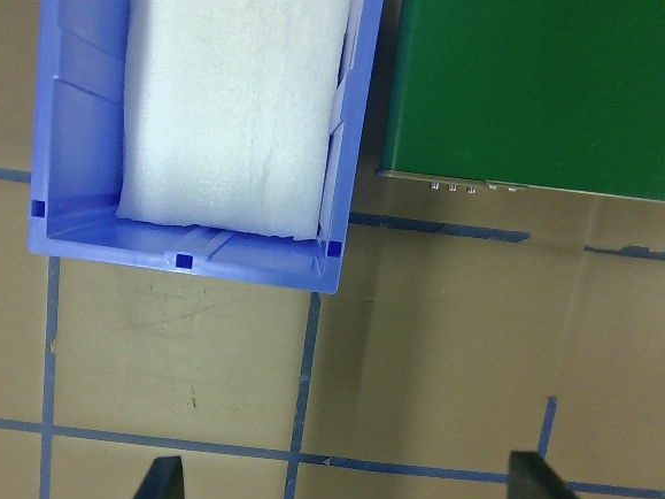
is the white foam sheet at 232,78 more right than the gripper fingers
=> nope
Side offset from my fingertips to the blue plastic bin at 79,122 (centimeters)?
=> 16.2 cm left
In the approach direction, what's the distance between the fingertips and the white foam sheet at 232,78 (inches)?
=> 11.1 in
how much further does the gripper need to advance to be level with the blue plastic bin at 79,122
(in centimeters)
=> 21.4 cm
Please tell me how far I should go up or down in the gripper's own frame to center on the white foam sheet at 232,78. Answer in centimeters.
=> 18.6 cm up
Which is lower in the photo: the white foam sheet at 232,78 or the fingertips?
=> the fingertips
